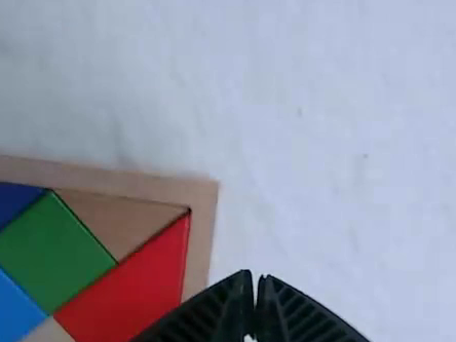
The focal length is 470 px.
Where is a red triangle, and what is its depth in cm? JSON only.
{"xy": [137, 292], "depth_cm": 19.1}
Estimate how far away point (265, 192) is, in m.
0.184
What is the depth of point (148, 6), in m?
0.165
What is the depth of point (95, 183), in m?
0.178
